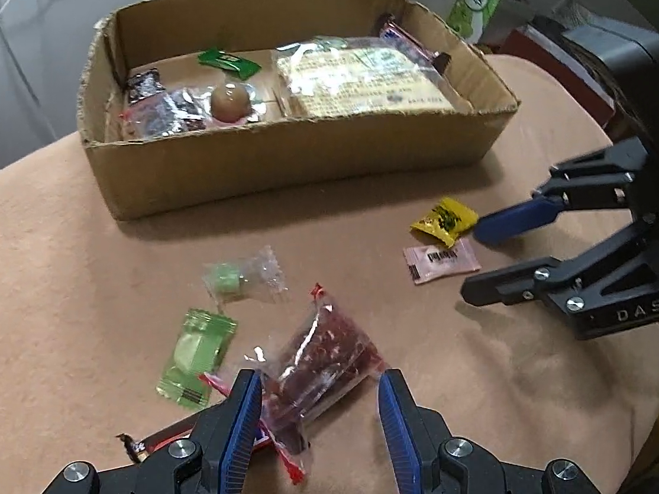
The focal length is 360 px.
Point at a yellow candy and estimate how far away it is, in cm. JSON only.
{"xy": [450, 216], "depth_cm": 20.9}
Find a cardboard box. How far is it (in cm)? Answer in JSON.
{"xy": [190, 168], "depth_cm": 15.2}
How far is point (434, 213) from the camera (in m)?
0.21
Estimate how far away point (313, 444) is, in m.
0.15
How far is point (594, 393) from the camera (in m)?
0.19
